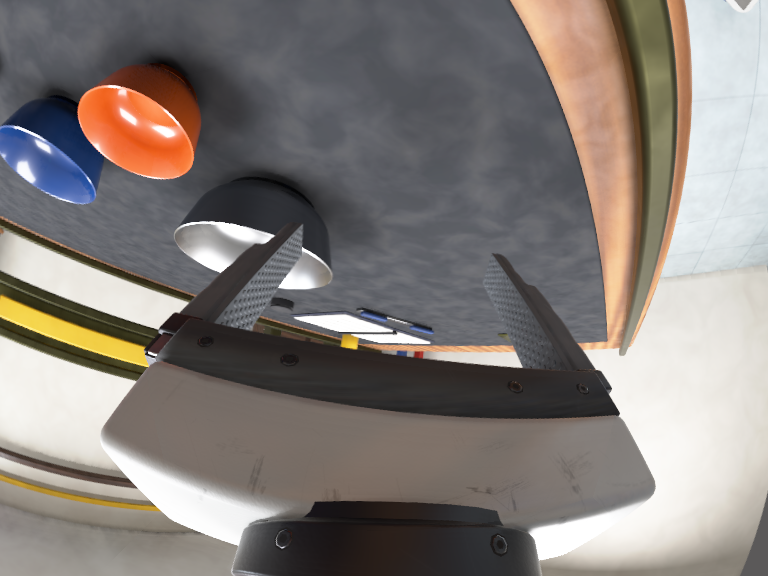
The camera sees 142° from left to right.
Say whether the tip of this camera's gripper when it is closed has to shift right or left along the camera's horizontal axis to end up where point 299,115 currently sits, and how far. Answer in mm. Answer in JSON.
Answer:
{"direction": "left", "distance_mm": 74}

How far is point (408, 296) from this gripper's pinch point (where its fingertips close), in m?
0.441

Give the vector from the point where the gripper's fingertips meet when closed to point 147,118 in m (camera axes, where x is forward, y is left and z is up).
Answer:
(-0.017, 0.220, 0.128)

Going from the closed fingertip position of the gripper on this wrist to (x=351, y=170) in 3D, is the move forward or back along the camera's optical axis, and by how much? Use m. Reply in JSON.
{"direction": "forward", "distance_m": 0.064}

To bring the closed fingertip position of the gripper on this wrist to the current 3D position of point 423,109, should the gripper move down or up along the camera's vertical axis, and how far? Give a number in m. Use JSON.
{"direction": "up", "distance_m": 0.102}

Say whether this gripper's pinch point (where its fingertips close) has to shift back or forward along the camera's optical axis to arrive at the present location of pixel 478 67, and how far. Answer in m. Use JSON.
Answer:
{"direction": "back", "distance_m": 0.058}

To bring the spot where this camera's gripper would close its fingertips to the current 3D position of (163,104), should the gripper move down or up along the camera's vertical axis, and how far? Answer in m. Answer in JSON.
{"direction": "up", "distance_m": 0.092}

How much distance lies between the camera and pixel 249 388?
2.40 inches

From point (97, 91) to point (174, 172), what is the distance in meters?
0.104

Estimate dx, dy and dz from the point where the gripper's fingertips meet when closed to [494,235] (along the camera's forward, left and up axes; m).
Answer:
(0.141, -0.123, 0.039)

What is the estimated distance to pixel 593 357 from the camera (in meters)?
2.238

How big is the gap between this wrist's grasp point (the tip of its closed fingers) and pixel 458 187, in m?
0.115

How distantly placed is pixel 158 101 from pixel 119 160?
11.1 centimetres

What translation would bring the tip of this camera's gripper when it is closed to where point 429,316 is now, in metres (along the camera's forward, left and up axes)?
(0.590, -0.110, -0.098)

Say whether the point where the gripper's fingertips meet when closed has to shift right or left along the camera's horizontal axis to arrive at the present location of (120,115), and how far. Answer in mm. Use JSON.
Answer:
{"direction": "left", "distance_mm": 238}

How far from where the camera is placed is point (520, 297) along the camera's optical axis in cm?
15.1

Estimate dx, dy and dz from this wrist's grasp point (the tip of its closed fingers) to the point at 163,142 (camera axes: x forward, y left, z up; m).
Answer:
(0.003, 0.210, 0.109)

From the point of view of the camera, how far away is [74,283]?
5.130 feet

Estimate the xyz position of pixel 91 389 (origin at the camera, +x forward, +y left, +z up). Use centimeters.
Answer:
(157.4, 232.5, -80.7)

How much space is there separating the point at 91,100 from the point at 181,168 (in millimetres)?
104
